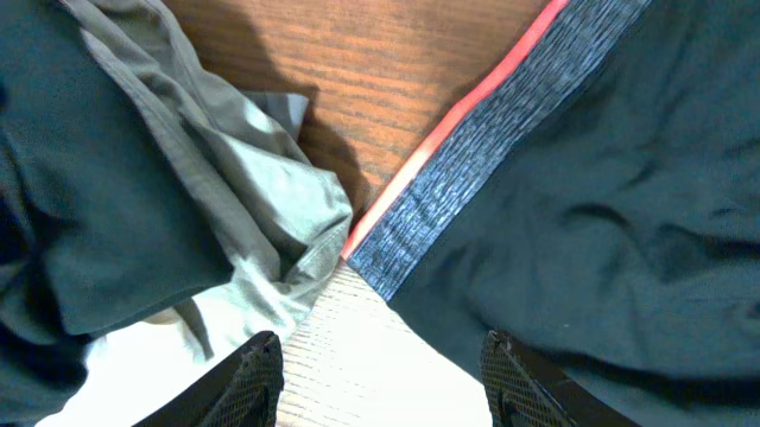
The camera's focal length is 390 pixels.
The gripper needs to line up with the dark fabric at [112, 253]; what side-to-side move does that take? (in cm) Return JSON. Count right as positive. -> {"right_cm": -11.6}
